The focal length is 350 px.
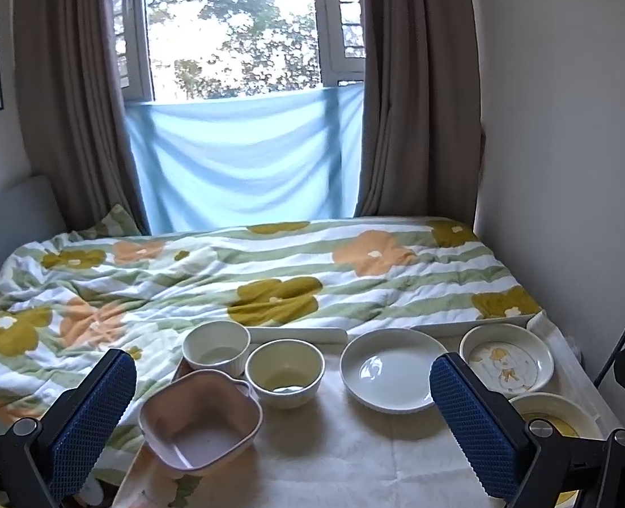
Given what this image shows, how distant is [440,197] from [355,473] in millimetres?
1458

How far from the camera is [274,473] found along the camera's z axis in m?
0.370

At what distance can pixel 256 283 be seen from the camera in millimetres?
1114

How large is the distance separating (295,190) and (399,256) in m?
0.649

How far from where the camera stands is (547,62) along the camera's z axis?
793 millimetres

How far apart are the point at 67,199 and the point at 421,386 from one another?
176.6 cm

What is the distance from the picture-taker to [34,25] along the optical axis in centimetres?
111.8

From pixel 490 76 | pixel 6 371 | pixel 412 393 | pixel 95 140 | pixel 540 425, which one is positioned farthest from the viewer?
pixel 95 140

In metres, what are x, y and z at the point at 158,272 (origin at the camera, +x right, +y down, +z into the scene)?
(-0.548, 0.065, 1.155)

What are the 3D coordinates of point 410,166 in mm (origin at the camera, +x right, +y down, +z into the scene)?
(454, -398, 1525)

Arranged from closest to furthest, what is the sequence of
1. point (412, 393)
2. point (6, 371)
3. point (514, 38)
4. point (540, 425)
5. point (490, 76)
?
point (540, 425), point (412, 393), point (6, 371), point (514, 38), point (490, 76)

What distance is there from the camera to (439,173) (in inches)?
60.32

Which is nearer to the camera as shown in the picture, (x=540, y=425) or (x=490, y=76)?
(x=540, y=425)

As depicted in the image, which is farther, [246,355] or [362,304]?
[362,304]

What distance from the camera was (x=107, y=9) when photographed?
118.8 cm

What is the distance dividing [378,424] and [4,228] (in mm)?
1462

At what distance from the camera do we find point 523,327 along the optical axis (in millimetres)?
580

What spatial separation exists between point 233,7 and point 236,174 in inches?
34.47

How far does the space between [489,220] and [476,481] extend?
1.348 meters

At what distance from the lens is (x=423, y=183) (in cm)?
155.4

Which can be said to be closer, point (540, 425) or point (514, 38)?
point (540, 425)

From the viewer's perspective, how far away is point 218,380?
44.8 centimetres

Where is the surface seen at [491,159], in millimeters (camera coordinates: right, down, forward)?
(790, -413, 1346)
